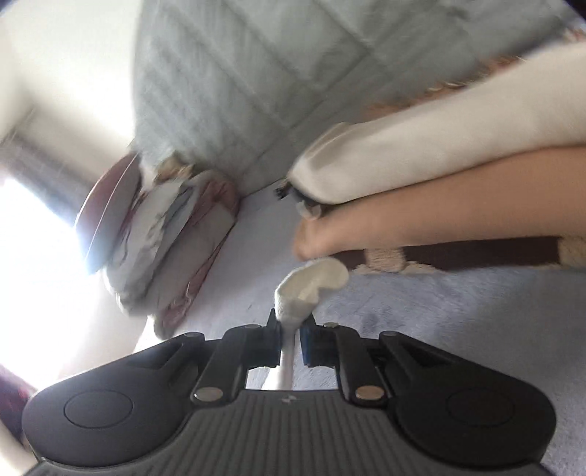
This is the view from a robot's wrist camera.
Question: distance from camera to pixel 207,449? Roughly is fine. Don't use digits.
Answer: Four centimetres.

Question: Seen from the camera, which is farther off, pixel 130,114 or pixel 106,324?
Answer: Pixel 106,324.

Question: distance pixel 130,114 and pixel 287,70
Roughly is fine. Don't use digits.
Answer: One hundred three centimetres.

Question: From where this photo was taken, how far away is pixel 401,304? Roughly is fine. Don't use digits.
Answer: Twenty-two centimetres.

